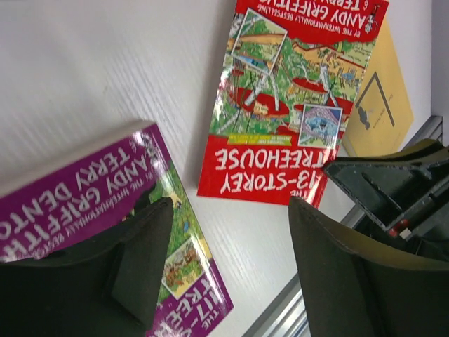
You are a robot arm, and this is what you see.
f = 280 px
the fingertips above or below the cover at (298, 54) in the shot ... Below.
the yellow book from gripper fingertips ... 33.9 centimetres.
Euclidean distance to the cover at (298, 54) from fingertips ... 15.3 centimetres.
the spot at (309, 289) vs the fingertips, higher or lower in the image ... Lower.
